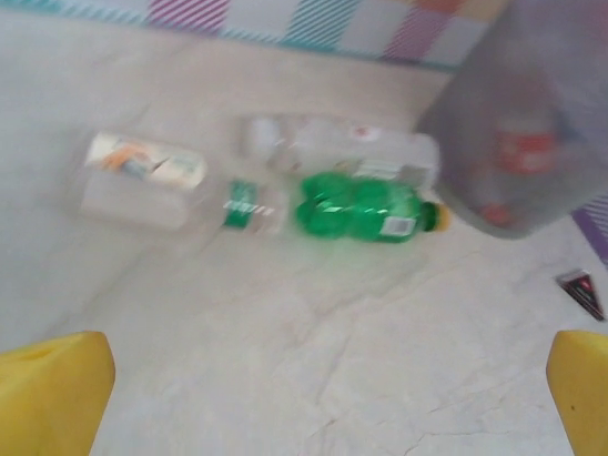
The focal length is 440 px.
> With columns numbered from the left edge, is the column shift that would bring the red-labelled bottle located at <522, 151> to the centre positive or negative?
Negative
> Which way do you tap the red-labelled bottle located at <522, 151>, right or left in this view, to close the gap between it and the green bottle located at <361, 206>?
Left
